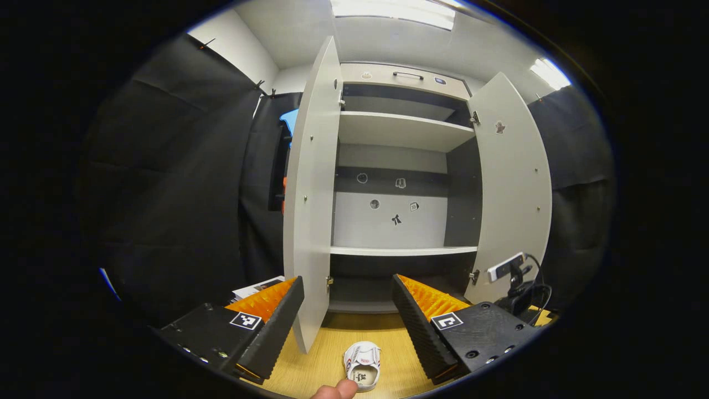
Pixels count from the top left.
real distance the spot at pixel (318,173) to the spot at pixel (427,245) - 61.6 cm
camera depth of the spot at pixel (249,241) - 81.9 cm
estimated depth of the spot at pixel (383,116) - 46.2 cm
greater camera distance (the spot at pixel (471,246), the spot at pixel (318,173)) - The spot at pixel (471,246)
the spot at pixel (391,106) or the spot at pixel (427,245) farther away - The spot at pixel (427,245)
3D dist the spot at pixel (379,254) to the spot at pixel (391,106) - 60.2 cm
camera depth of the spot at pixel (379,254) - 41.0 cm
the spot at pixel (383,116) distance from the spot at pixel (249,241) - 91.1 cm
